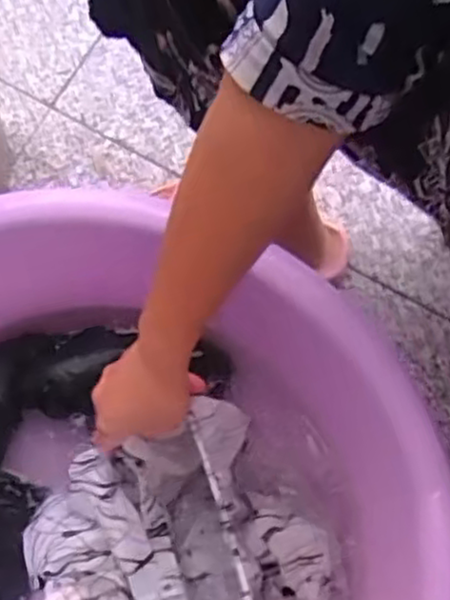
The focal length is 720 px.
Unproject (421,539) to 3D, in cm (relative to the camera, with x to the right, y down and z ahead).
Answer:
(13.7, 16.7, 48.8)

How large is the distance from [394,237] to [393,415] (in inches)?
12.43

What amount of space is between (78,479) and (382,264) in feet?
1.233

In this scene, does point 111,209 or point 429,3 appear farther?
point 111,209

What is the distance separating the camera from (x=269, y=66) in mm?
346

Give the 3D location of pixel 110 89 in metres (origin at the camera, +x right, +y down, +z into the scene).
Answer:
(-0.129, -0.235, 0.826)

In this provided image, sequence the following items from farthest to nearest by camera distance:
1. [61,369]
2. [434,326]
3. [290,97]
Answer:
1. [434,326]
2. [61,369]
3. [290,97]

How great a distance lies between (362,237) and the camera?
0.759 m

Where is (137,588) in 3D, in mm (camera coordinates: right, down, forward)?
(-75, 245, 589)

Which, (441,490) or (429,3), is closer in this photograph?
(429,3)

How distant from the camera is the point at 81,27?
845mm

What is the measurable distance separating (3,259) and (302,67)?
34.1cm

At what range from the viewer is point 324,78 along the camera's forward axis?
34.8cm

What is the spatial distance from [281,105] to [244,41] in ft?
0.111

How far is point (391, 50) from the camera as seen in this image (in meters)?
0.330

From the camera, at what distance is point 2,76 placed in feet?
2.726

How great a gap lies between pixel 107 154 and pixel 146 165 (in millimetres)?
47

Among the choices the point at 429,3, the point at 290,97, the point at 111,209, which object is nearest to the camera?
the point at 429,3

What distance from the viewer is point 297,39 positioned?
33.2 cm

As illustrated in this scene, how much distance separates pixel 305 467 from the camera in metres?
0.609

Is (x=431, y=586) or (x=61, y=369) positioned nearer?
(x=431, y=586)

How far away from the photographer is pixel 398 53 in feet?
1.096

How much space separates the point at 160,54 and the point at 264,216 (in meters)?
0.195
